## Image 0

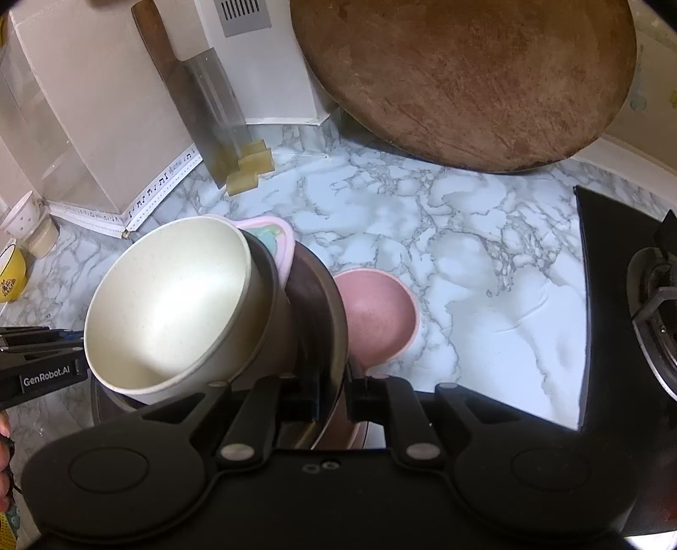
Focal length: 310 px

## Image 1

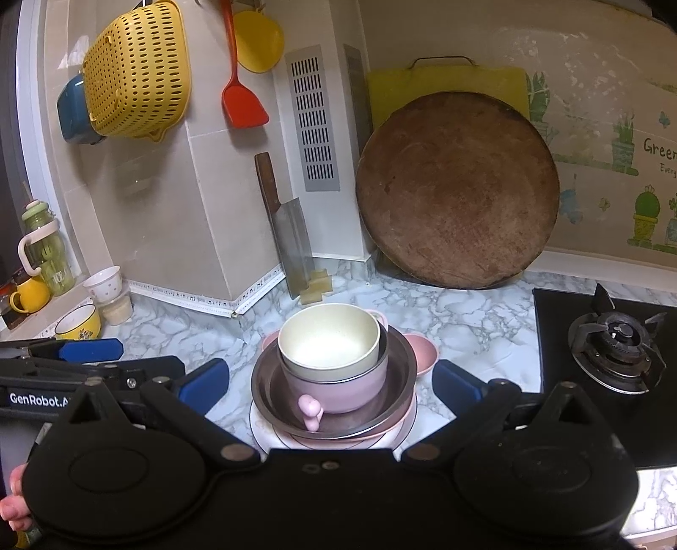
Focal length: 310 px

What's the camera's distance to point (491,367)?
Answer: Approx. 16.1 inches
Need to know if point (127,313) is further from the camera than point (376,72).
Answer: Yes
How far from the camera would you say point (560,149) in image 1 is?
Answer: Approx. 18.4 inches
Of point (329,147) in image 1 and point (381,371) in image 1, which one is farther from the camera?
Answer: Point (329,147) in image 1
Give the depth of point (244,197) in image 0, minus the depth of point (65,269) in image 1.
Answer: -7.7 inches
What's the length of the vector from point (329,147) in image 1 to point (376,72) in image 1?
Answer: Approx. 7.7 inches
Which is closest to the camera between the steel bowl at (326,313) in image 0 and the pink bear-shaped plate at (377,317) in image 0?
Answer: The steel bowl
